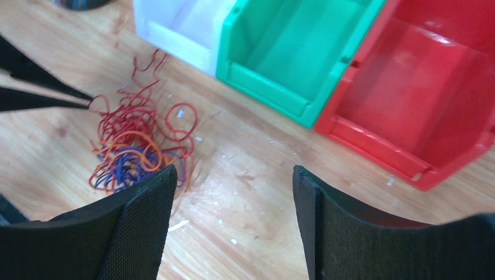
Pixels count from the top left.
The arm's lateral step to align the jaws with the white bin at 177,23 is 86 mm left.
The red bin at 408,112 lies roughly 225 mm from the fingertips.
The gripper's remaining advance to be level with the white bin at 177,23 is 254 mm.
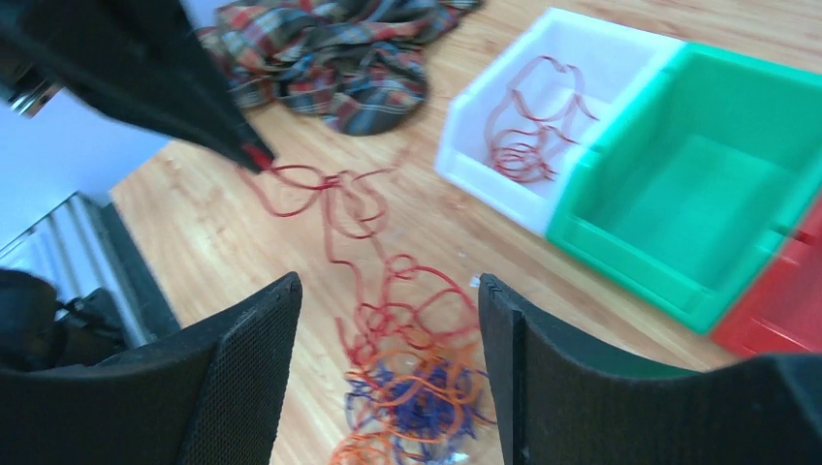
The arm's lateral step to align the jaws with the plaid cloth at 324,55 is 91 mm left.
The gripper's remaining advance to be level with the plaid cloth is 381 mm.
